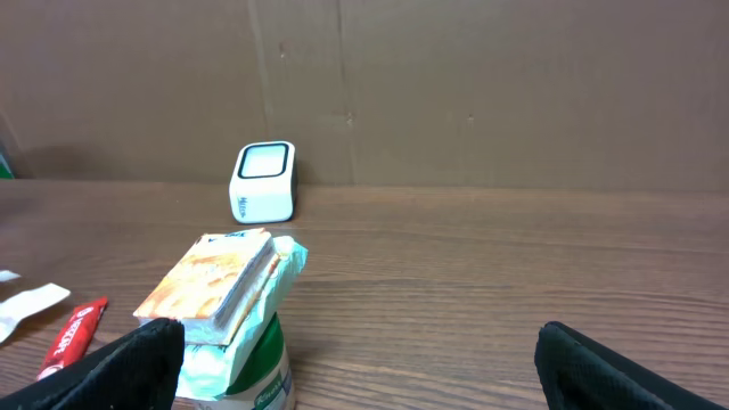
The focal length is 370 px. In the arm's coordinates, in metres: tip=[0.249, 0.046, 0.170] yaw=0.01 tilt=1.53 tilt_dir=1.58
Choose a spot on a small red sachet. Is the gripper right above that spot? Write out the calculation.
Small red sachet: pixel (70, 346)
Where the gripper would land: below the picture
Error right in the picture ≈ -0.277 m
Error up in the picture ≈ 0.167 m
Picture right, in the arm's axes = (cos(yaw), sin(yaw)) = (cos(0.01), sin(0.01)) = (1.000, 0.010)
Picture up, in the arm's axes = (-sin(yaw), cos(yaw)) = (-0.010, 1.000)
Move = error right × picture right + error up × picture up = -0.277 × (1.000, 0.010) + 0.167 × (-0.010, 1.000) = (-0.279, 0.164) m
New position = tip + move = (0.249, 0.046) + (-0.279, 0.164) = (-0.030, 0.210) m
Distance to move = √((-0.279)² + 0.164²) = 0.324 m
Lined up (within 0.02 m)? 0.324 ≥ 0.02, so no
